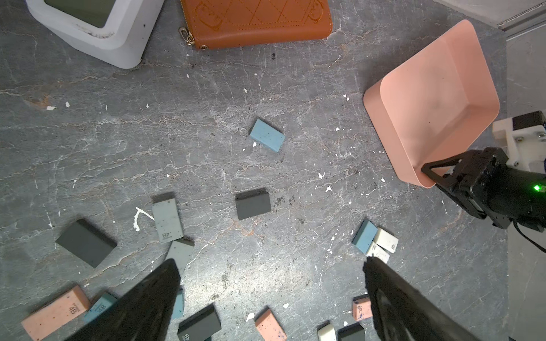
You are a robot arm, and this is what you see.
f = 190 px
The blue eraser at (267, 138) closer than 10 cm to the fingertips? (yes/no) no
